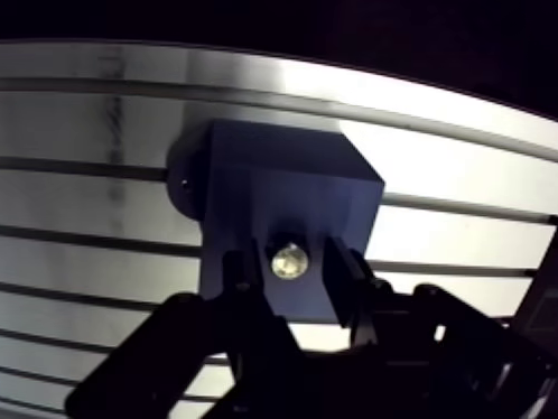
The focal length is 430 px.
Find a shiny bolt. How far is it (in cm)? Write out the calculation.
Pixel: (290, 257)
Opposite edges: (277, 275), (302, 250)
Span in pixels = √((302 - 277)² + (275 - 250)²) = 35 px
Physical span ≈ 1.5 cm
Depth = focal length · physical span / span in pixels = 430 · 1.5 / 35 = 18.4 cm
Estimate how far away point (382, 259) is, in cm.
27.3
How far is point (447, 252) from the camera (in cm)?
27.1
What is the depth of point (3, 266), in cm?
27.9
